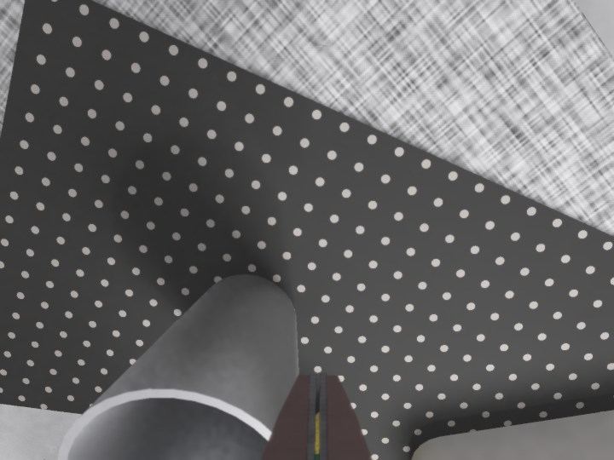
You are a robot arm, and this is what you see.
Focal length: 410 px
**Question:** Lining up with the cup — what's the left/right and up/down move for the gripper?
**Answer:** Left 37 millimeters / up 1 millimeter.

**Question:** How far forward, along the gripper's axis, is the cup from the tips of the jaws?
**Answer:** 12 millimeters.

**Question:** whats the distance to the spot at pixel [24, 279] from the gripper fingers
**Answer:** 201 millimeters.

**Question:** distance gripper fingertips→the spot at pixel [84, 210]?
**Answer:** 168 millimeters.

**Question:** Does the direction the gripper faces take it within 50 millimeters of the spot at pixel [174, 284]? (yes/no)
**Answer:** No.

